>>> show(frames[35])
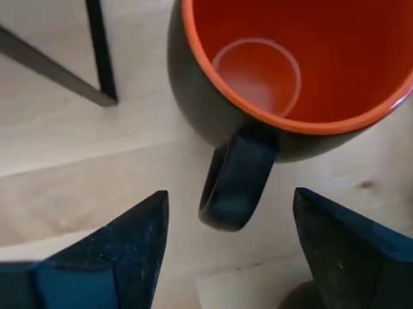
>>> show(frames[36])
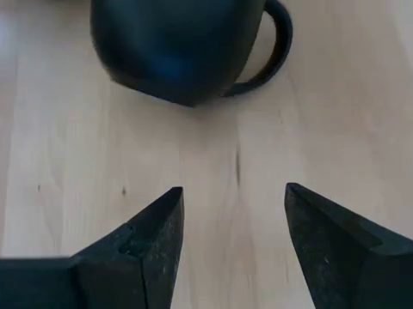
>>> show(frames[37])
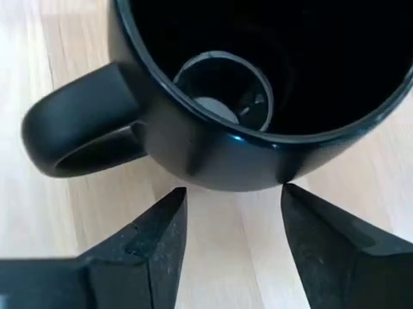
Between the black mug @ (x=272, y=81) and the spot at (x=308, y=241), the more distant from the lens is the black mug @ (x=272, y=81).
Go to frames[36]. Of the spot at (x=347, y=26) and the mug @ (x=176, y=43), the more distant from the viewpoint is the spot at (x=347, y=26).
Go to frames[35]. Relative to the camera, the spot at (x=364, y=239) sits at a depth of 2.6 inches.
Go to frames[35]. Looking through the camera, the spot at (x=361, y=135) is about 7.6 inches away.
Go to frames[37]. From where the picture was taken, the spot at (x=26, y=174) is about 6.2 inches away.
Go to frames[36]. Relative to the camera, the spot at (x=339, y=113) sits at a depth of 8.5 inches.
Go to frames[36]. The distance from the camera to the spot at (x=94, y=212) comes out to 8.2 inches.
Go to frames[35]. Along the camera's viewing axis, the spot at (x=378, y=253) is 2.5 inches out.
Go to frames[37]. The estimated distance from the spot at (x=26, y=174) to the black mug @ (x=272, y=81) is 5.8 inches.
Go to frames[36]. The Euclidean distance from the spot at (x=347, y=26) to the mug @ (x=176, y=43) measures 6.7 inches.
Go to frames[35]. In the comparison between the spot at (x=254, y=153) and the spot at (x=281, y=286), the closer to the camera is the spot at (x=254, y=153).
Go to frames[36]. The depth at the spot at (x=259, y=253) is 7.5 inches.
